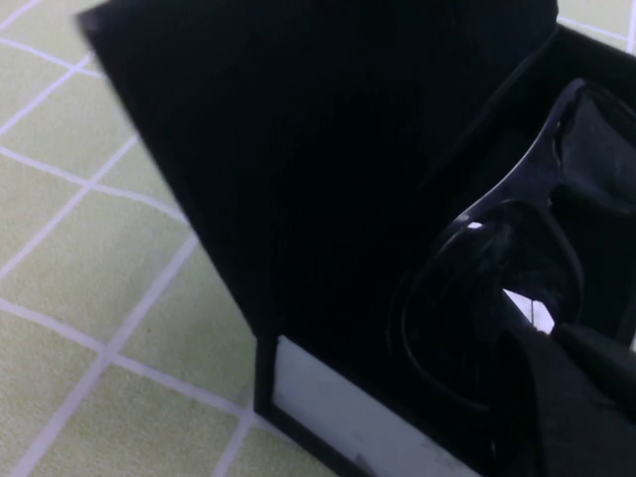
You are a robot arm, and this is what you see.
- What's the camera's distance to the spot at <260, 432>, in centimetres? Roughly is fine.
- I'd estimate 15 centimetres.
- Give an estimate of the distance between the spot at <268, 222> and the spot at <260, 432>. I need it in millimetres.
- The distance is about 55 millimetres.
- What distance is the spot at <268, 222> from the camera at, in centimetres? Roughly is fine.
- 12 centimetres, roughly.
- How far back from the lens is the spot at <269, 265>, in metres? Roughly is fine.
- Its depth is about 0.13 metres.
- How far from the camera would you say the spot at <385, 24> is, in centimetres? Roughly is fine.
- Depth: 14 centimetres.
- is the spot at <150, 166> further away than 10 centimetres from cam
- yes
